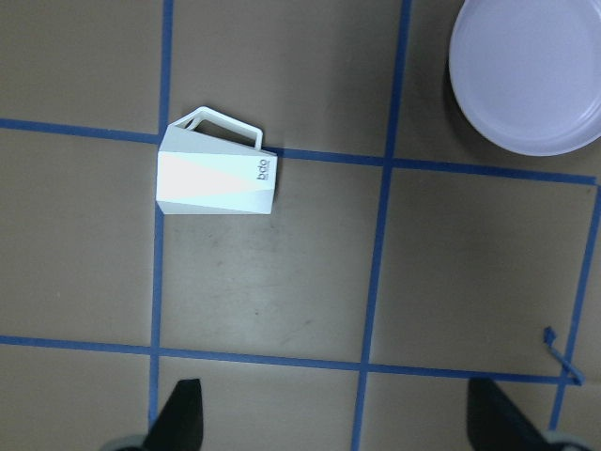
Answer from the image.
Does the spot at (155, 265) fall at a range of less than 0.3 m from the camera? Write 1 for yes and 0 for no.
0

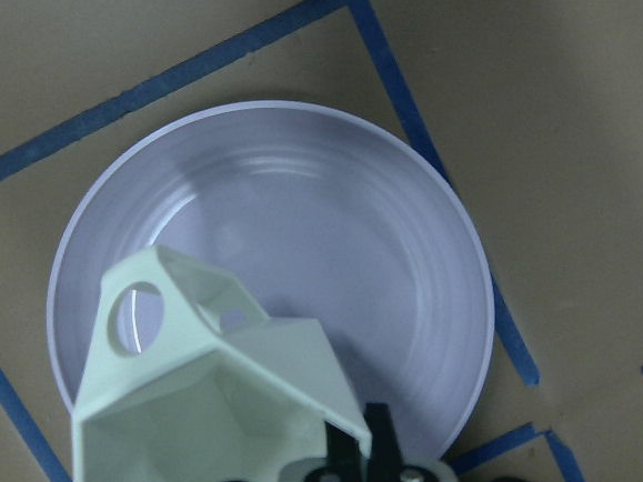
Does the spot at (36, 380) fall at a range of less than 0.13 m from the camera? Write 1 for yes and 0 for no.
0

